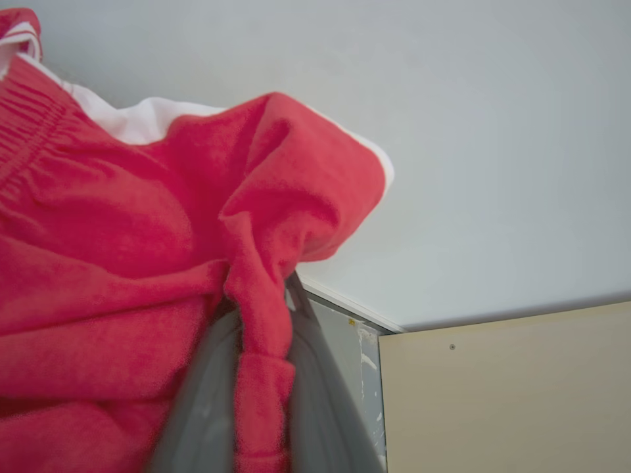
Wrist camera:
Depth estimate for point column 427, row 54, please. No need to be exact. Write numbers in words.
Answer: Twenty-nine centimetres.
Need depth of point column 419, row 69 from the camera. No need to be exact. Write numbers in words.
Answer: Thirty centimetres.
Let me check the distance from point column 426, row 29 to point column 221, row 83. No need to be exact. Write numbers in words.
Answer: Eighteen centimetres.
